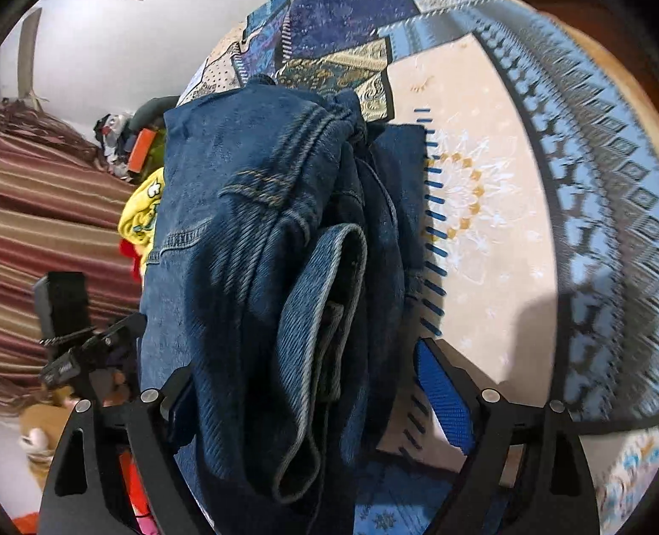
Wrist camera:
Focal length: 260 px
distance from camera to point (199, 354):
3 in
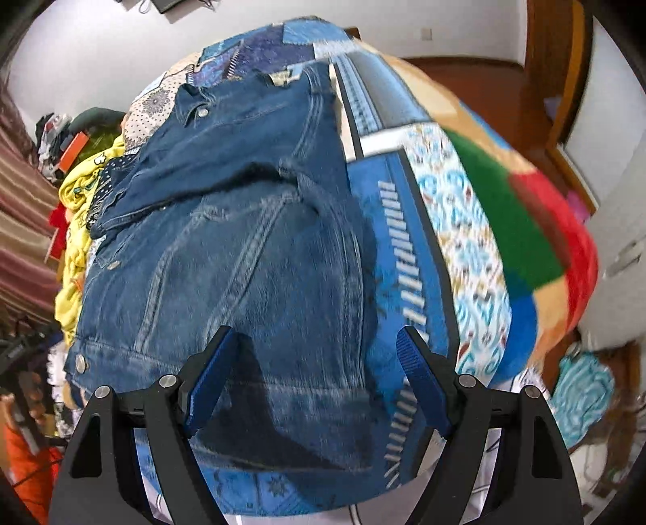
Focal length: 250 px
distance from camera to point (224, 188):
9 in
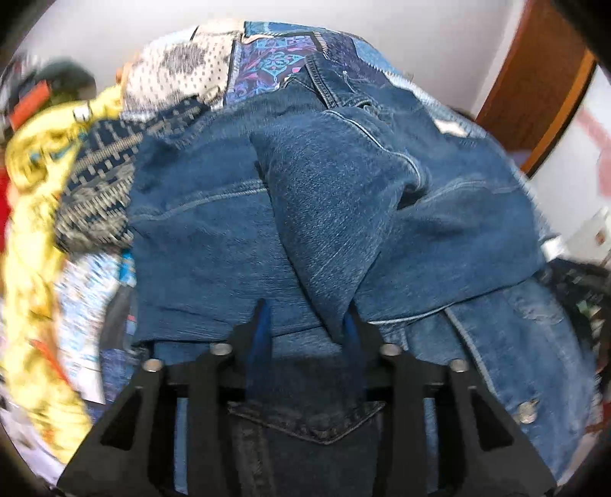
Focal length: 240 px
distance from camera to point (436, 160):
9 in
